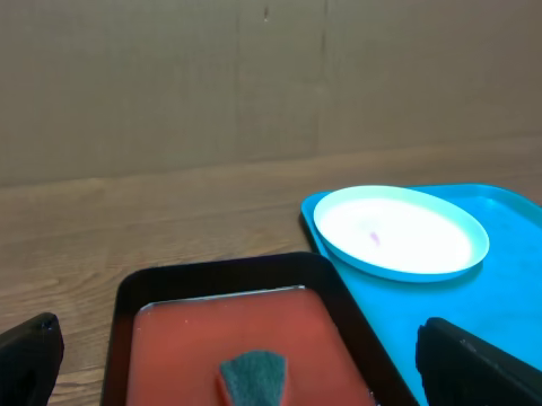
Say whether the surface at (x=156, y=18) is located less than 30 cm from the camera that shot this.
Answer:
no
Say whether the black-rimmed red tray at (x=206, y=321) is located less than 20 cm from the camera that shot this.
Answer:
no
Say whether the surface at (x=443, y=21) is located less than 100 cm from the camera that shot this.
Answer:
yes
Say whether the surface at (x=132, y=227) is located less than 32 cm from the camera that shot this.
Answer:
no
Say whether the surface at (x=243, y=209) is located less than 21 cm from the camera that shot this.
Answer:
no
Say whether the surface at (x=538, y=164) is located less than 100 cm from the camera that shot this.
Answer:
yes
